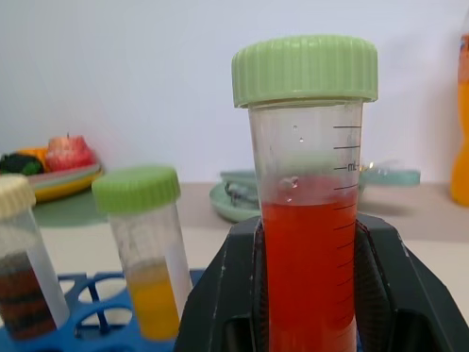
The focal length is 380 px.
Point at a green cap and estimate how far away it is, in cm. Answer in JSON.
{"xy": [302, 67], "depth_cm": 7.1}
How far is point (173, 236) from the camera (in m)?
0.156
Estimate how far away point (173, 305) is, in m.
0.163
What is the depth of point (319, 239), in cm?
8.4
